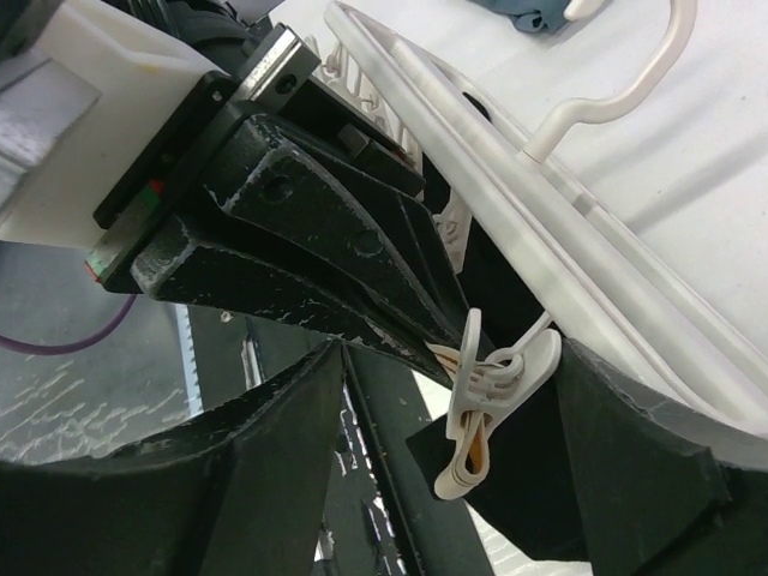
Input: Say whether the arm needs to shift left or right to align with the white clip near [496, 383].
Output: Right.
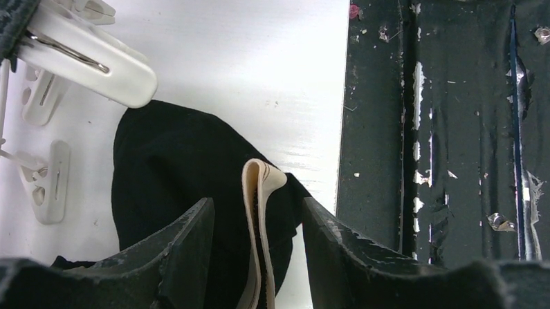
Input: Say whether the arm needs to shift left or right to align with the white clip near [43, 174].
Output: Left.
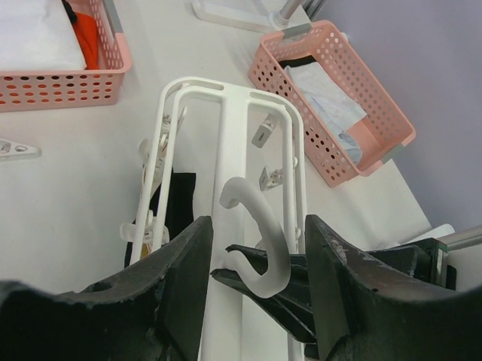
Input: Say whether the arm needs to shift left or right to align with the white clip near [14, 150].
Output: Left.
